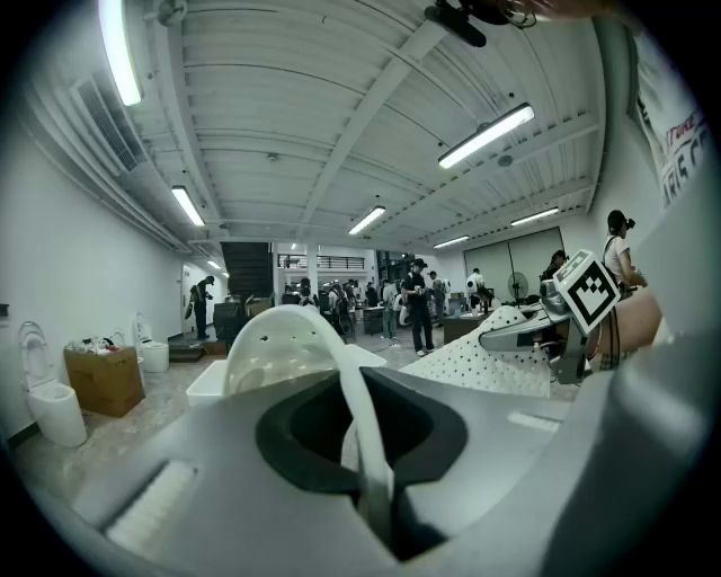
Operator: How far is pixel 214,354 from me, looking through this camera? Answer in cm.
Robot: I'd say 308.5 cm.
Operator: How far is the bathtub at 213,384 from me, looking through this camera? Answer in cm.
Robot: I'd say 104.6 cm.
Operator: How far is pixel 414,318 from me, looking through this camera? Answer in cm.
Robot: I'd say 292.1 cm.
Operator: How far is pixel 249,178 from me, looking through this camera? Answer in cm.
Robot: I'd say 207.3 cm.
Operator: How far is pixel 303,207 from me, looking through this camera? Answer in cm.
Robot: I'd say 318.8 cm.
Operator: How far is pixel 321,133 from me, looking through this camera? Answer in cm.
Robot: I'd say 153.9 cm.
